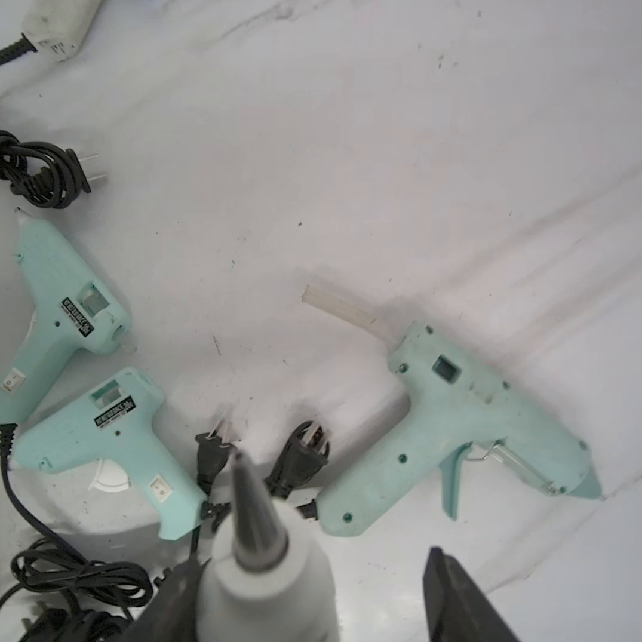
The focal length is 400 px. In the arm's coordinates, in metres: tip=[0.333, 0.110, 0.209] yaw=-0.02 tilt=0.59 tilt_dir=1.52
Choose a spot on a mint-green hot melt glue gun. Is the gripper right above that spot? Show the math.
Mint-green hot melt glue gun: pixel (82, 318)
Spot straight below the gripper: (323, 578)
Gap right in the picture ≈ -0.161 m
Gap up in the picture ≈ 0.091 m
Picture right, in the arm's axes = (cos(yaw), sin(yaw)) = (cos(-0.02), sin(-0.02)) = (1.000, -0.020)
Picture up, in the arm's axes = (-sin(yaw), cos(yaw)) = (0.020, 1.000)
Move = gap right × picture right + gap up × picture up = -0.161 × (1.000, -0.020) + 0.091 × (0.020, 1.000) = (-0.159, 0.094) m
New position = tip + move = (0.333, 0.110) + (-0.159, 0.094) = (0.174, 0.204) m
Length of the move = √((-0.159)² + 0.094²) = 0.185 m
Lined up (within 0.02 m)? 0.185 ≥ 0.02, so no
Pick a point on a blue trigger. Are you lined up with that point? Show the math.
Blue trigger: pixel (452, 464)
Spot straight below the gripper: (323, 578)
Gap right in the picture ≈ 0.092 m
Gap up in the picture ≈ 0.001 m
Picture right, in the arm's axes = (cos(yaw), sin(yaw)) = (cos(-0.02), sin(-0.02)) = (1.000, -0.020)
Picture up, in the arm's axes = (-sin(yaw), cos(yaw)) = (0.020, 1.000)
Move = gap right × picture right + gap up × picture up = 0.092 × (1.000, -0.020) + 0.001 × (0.020, 1.000) = (0.092, -0.001) m
New position = tip + move = (0.333, 0.110) + (0.092, -0.001) = (0.425, 0.109) m
Length of the move = √(0.092² + (-0.001)²) = 0.092 m
Lined up (within 0.02 m)? 0.092 ≥ 0.02, so no
